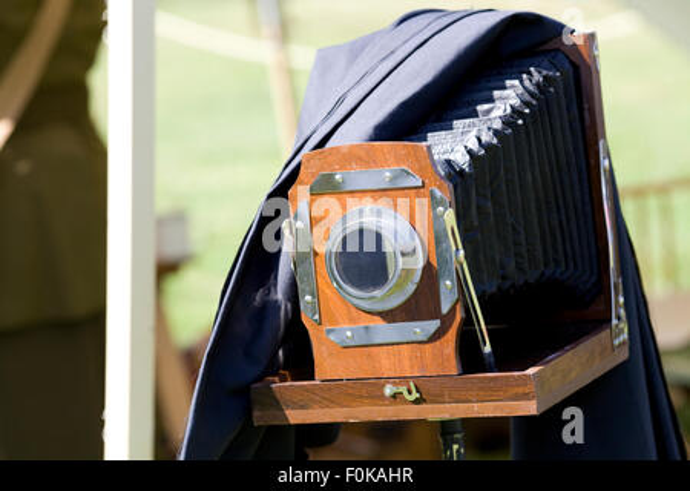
The camera lens appears at a camera distance of 1.43 m.
The camera depth at the wooden camera frame is 1.43 m.
Of the surface at column 557, row 218 and the surface at column 39, row 19, the one nearer the lens is the surface at column 557, row 218.
From the lens, the vintage wooden camera is about 1.42 m away.
Looking through the camera, the navy blue cloth is about 1.53 m away.
Relative to the camera, the surface at column 365, row 155 sits at a depth of 1.43 m.
The surface at column 419, row 163 appears at a camera distance of 1.42 m.
In the real scene, the navy blue cloth at column 333, row 117 and the camera lens at column 365, row 260 are separated by 0.17 m, point to point.
